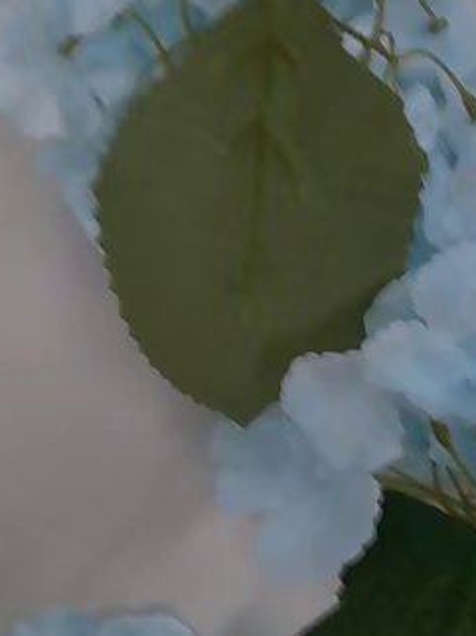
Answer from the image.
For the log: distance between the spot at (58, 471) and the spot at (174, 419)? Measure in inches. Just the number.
1.7
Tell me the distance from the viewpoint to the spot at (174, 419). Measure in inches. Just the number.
10.0
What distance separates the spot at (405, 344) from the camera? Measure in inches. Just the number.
7.6
